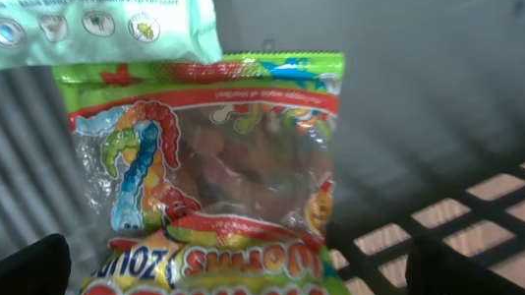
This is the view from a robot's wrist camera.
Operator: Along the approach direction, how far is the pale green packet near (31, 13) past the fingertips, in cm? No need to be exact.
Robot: 6
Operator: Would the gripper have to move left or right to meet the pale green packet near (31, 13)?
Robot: left
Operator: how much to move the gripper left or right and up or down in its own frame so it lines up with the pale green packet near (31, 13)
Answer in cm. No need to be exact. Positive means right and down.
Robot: [-8, -6]
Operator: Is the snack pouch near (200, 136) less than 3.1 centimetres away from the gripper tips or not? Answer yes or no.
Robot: No.
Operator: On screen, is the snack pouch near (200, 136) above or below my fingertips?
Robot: Above.
